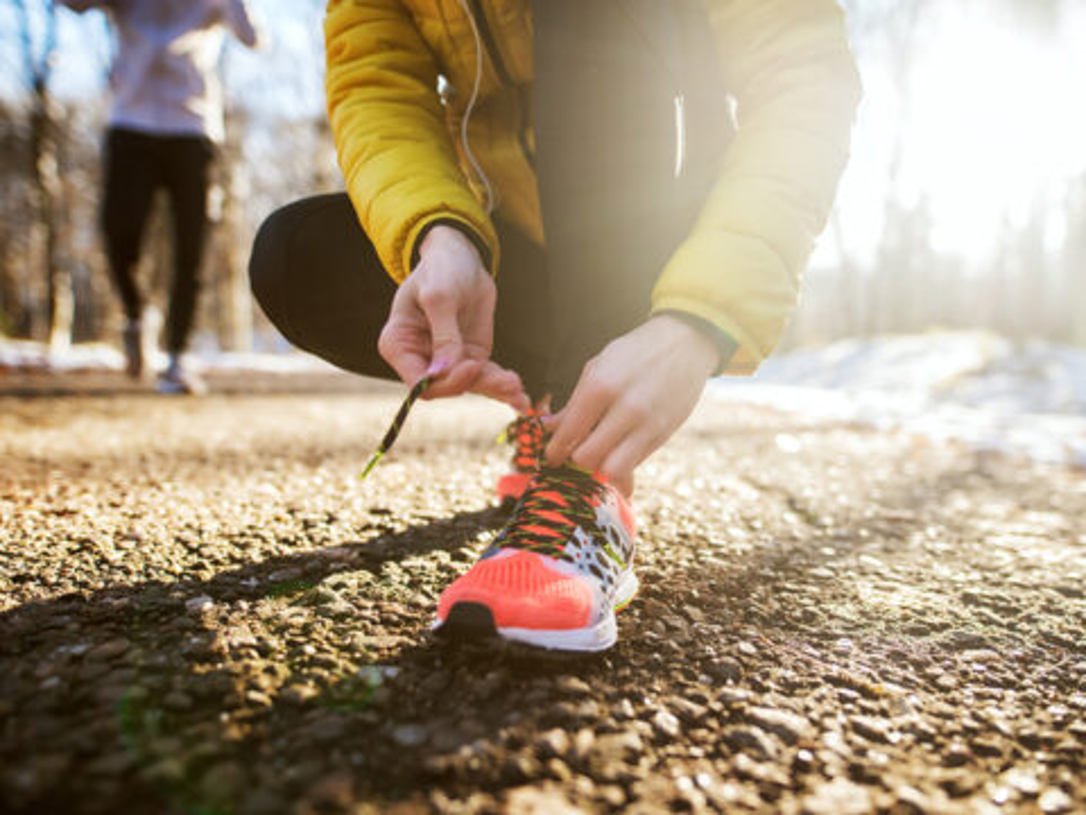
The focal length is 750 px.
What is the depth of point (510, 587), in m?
0.395
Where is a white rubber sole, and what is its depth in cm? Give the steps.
Location: (575, 637)
Endpoints: (435, 630), (636, 592)
Apparent size = √((636 − 435)² + (630 − 592)²) = 205 px
Actual size ≈ 11.0 cm
Depth = focal length × actual size / apparent size = 750 × 11.0 / 205 = 40.2 cm
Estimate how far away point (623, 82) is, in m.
0.523
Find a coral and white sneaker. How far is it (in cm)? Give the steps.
Location: (550, 569)
Endpoints: (462, 637), (625, 501)
Apparent size = √((625 − 462)² + (637 − 501)²) = 212 px
Actual size ≈ 12.0 cm
Depth = focal length × actual size / apparent size = 750 × 12.0 / 212 = 42.5 cm
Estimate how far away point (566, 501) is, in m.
0.471
